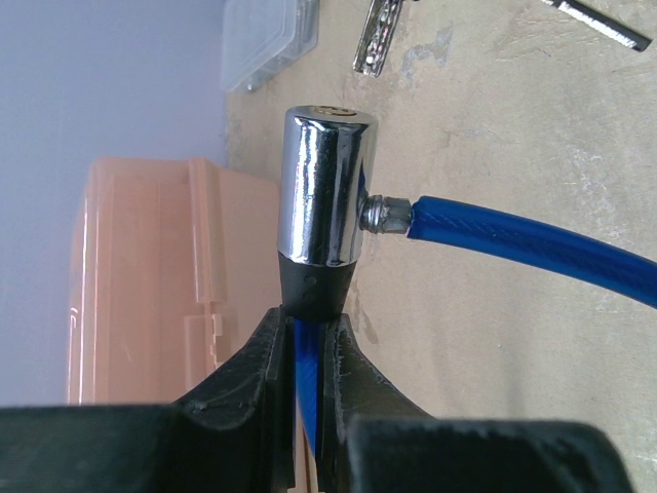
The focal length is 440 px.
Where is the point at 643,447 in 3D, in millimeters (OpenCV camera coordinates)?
(157, 100, 213)

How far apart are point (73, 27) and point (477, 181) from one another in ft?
2.111

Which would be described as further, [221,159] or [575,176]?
[221,159]

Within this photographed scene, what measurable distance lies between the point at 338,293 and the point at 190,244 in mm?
353

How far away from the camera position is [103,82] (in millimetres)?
649

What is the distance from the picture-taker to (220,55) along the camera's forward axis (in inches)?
30.58

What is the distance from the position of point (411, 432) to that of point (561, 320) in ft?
0.842

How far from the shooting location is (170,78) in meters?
0.713

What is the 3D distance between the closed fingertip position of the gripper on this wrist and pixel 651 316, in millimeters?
179

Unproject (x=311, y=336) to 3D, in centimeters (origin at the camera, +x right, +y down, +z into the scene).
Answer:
(-0.5, 2.6, 12.6)

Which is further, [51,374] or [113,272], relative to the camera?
[51,374]

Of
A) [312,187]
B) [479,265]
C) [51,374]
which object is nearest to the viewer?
[312,187]

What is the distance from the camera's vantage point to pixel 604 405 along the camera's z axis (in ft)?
0.753

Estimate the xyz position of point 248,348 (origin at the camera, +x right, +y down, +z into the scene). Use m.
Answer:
(-0.019, 0.024, 0.106)

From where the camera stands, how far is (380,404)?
0.075m

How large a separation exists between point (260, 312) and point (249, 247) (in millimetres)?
73

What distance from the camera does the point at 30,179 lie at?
22.39 inches

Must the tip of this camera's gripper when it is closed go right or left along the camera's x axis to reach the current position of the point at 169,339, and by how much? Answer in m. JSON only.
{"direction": "left", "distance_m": 0.144}

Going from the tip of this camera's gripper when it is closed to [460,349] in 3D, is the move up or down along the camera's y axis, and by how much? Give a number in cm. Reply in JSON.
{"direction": "down", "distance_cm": 4.8}

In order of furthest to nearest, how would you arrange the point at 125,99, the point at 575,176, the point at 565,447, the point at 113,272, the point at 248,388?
the point at 125,99
the point at 113,272
the point at 575,176
the point at 248,388
the point at 565,447

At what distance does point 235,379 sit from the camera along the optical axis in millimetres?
87

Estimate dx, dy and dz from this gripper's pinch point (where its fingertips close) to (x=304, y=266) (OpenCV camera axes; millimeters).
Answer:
(-1, -20, -27)

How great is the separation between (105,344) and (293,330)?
0.329m

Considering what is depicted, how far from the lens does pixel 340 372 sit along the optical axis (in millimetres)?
91

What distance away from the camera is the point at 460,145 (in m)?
0.323

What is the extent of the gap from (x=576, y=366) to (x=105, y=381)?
361 millimetres
